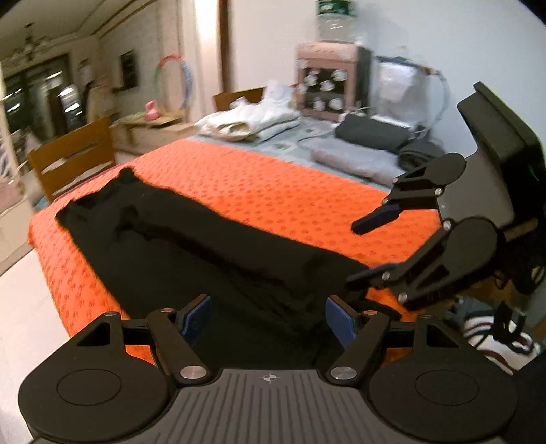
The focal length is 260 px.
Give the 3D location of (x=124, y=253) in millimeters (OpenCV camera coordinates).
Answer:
(-210, 25, 328)

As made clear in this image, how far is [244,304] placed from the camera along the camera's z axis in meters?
0.272

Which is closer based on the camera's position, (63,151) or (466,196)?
(466,196)

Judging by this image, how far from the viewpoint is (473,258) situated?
0.400 ft

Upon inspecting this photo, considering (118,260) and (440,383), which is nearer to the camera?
(440,383)

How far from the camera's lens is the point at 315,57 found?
33.94 inches

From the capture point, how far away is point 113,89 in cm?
360.7

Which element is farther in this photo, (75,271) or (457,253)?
(75,271)

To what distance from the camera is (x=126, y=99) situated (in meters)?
3.631

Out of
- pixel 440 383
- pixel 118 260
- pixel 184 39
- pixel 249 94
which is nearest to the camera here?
pixel 440 383

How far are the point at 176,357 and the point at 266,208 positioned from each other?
0.386m

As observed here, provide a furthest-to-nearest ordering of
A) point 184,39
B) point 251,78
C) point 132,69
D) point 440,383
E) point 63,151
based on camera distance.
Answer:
point 132,69 → point 184,39 → point 251,78 → point 63,151 → point 440,383

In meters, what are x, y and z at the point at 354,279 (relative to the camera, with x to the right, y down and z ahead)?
(0.076, 0.039, 0.219)

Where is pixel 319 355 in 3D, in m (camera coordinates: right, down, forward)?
(0.047, 0.111, 0.218)

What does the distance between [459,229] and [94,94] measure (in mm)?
5372

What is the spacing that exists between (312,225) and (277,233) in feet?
0.191

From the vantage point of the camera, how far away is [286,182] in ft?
1.698

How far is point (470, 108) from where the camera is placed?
0.430ft

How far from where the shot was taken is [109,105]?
12.138 ft

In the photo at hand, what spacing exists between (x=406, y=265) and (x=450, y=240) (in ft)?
0.127

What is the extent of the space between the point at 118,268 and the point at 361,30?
1.253 metres

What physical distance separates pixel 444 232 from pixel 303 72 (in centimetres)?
105.5

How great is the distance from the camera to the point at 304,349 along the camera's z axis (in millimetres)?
223
